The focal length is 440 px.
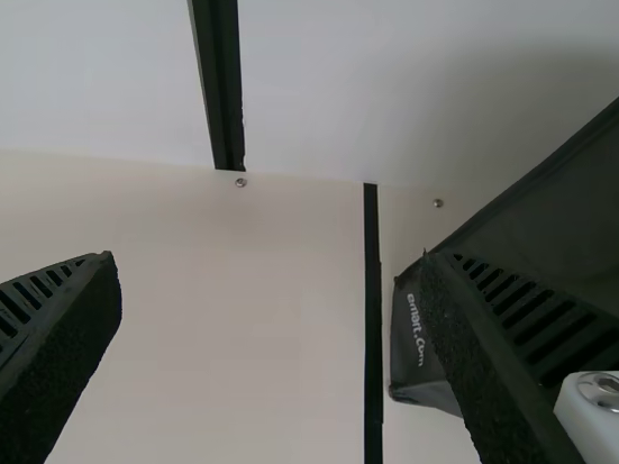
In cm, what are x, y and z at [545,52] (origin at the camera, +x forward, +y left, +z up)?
(40.2, -21.4, 16.3)

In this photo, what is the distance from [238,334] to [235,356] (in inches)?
0.96

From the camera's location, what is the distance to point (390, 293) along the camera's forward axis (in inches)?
20.08

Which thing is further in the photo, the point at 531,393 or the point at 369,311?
the point at 369,311

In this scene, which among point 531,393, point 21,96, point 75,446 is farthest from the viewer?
point 21,96

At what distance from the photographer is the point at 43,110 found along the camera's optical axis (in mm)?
502

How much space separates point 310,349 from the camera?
46.8cm

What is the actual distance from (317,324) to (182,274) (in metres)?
0.162

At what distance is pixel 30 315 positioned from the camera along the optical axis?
0.084m

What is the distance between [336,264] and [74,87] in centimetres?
34.9

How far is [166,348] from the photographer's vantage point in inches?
17.90

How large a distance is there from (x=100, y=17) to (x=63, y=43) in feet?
0.186

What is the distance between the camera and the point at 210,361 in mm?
453

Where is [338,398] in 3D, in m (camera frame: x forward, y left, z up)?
(0.446, -0.029, -0.168)

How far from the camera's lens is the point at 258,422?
0.427m

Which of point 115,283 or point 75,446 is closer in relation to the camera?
point 115,283

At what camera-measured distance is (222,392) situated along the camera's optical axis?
1.437 feet
